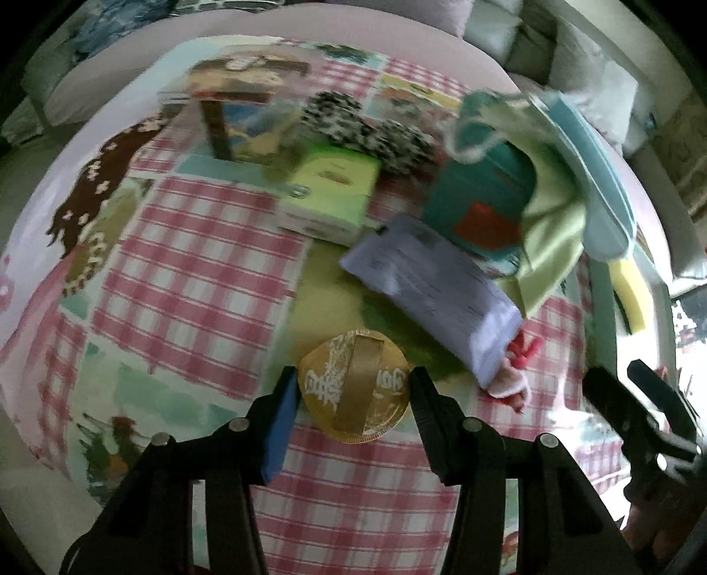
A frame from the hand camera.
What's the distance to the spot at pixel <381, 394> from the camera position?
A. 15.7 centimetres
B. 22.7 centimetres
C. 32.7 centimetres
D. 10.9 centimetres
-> D.
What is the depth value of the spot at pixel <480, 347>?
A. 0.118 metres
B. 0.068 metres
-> A.
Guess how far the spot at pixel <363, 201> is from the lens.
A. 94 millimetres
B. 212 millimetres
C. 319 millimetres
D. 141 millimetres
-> D.
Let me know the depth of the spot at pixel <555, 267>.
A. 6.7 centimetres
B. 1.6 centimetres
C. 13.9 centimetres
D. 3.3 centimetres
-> C.
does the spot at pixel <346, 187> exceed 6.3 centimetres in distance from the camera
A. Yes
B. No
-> A.
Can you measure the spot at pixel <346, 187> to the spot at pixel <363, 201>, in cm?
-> 1.3 centimetres.
